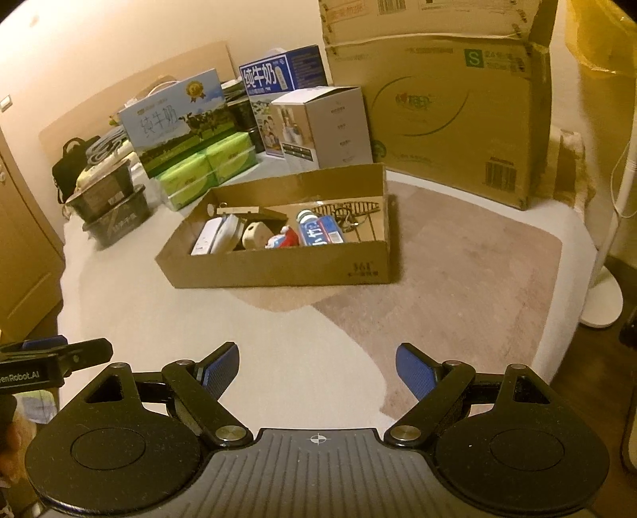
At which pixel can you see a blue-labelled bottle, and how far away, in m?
(319, 229), 0.410 m

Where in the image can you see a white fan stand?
[601,295]

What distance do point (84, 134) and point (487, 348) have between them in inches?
76.38

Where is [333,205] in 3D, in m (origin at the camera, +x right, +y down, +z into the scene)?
(0.027, -0.122, 0.507)

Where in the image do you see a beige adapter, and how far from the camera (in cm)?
(255, 234), 41.1 cm

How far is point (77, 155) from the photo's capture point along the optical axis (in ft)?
3.65

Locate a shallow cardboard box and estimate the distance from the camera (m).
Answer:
(279,269), 0.367 m

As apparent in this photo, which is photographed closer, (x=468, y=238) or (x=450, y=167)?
(x=468, y=238)

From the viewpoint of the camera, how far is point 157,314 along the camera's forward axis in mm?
410

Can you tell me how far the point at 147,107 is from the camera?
0.55m

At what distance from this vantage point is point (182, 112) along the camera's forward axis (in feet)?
2.00

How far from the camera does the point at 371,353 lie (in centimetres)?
29.6

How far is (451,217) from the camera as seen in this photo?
1.386 ft

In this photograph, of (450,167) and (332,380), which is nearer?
(332,380)

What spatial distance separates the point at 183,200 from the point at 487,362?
0.70 metres

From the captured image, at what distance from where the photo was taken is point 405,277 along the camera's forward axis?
36.0 cm

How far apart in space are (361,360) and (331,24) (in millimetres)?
583

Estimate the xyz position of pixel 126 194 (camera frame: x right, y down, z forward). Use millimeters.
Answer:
(-496, -211, 638)

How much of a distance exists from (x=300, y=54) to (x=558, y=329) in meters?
0.65

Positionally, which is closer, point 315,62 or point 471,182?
point 471,182

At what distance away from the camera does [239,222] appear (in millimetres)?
454
